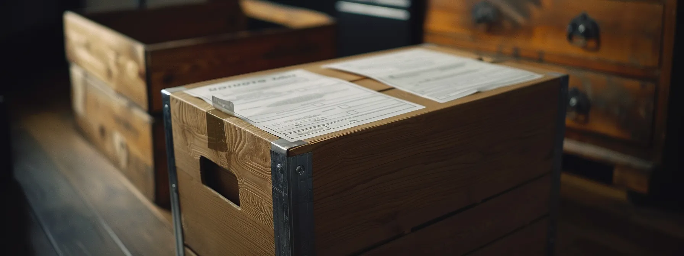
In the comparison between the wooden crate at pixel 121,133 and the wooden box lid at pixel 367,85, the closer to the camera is the wooden box lid.
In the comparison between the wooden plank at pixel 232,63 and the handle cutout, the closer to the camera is the handle cutout.
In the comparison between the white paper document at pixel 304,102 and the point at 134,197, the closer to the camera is the white paper document at pixel 304,102.
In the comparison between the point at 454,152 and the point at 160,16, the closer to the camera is the point at 454,152.
